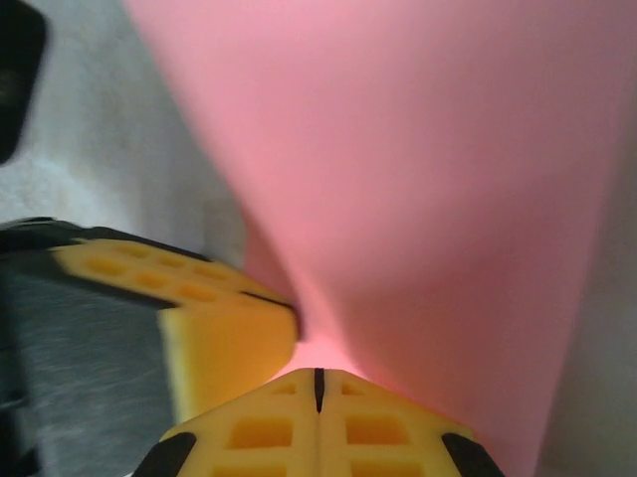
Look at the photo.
point [260, 147] camera distance = 12 cm
farther from camera (point [107, 207] vs point [590, 67]) = point [107, 207]
point [121, 91]/point [55, 195] farther from lens = point [55, 195]
depth at point [446, 429] = 6 cm
point [125, 390] z distance from camera = 9 cm
measured distance point [125, 390] to point [121, 91] = 13 cm
point [446, 429] / point [107, 207] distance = 19 cm
